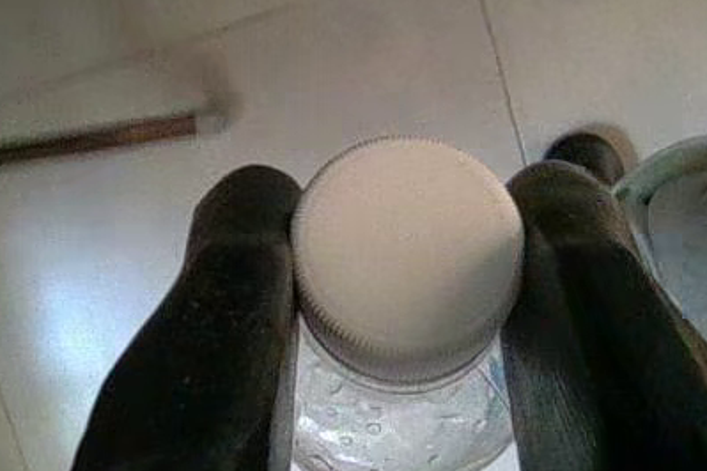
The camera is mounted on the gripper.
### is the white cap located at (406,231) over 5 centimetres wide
No.

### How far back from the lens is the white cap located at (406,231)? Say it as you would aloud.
Eight centimetres.

